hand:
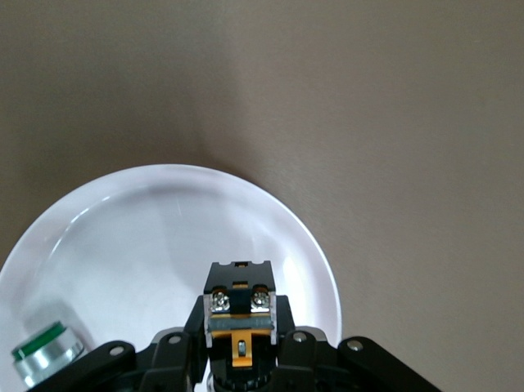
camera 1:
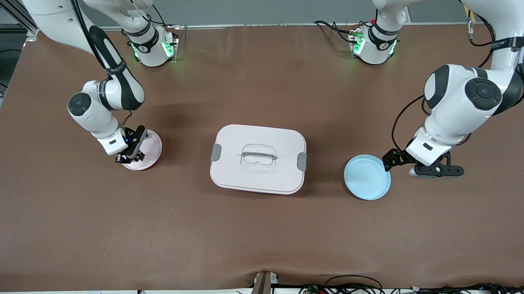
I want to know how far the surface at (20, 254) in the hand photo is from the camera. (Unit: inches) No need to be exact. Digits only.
6
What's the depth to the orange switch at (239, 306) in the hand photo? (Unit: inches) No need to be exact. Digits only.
5
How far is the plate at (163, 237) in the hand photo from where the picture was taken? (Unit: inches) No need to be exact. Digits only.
7
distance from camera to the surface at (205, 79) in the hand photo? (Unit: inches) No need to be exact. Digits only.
7
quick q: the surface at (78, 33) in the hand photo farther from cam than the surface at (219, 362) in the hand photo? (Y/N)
Y
